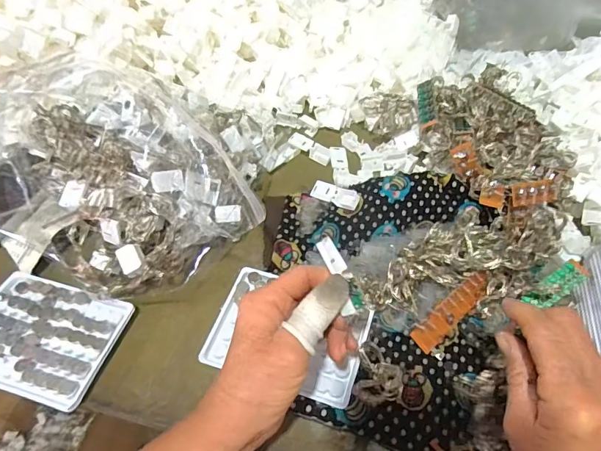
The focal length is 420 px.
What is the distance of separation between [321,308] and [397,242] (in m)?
0.17

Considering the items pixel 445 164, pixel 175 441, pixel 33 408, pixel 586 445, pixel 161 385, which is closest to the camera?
pixel 586 445

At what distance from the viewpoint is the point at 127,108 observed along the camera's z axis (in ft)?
1.43

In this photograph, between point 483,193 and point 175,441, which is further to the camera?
point 483,193

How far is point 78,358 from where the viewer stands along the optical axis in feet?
1.20

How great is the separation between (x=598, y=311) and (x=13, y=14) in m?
0.68

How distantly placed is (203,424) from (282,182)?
30.0cm

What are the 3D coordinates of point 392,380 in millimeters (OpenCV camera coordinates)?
(76, 128, 341)

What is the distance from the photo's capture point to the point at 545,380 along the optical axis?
0.22 meters

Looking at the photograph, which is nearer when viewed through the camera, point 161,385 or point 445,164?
point 161,385

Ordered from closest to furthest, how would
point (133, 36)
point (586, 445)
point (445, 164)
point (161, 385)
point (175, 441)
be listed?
point (586, 445), point (175, 441), point (161, 385), point (445, 164), point (133, 36)

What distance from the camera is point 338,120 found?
21.20 inches

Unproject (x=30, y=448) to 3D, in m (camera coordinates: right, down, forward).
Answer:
(-0.508, 0.421, 0.832)

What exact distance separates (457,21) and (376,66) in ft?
0.56

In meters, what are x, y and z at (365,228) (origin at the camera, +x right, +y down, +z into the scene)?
(0.066, 0.003, 0.416)

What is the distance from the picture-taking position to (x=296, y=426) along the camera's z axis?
333mm

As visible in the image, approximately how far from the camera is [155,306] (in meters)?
0.40

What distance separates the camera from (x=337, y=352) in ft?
0.94

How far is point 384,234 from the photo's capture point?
42.1cm

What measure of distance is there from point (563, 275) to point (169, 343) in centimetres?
36.0

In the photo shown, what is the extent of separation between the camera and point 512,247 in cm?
39.3

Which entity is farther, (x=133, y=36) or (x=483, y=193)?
(x=133, y=36)

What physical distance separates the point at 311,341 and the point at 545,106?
1.442 ft
